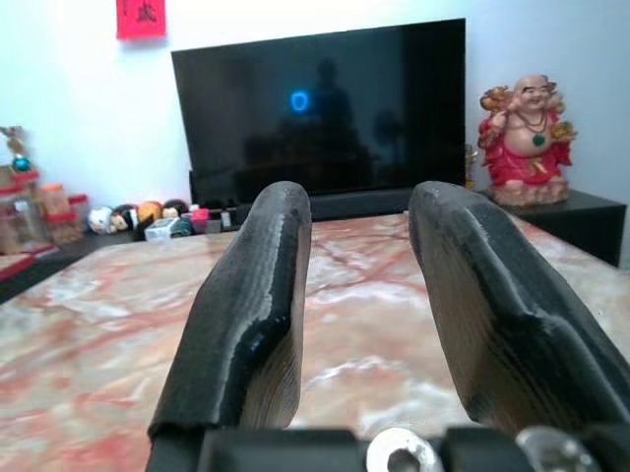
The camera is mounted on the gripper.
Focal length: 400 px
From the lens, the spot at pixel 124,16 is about 1.47 m away.
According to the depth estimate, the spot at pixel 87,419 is 0.32 m from the camera.
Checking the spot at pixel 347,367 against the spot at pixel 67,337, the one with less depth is the spot at pixel 347,367.
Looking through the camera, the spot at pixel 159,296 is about 0.55 m away.
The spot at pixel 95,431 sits 0.30 m from the camera.
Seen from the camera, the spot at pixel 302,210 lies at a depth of 0.08 m.
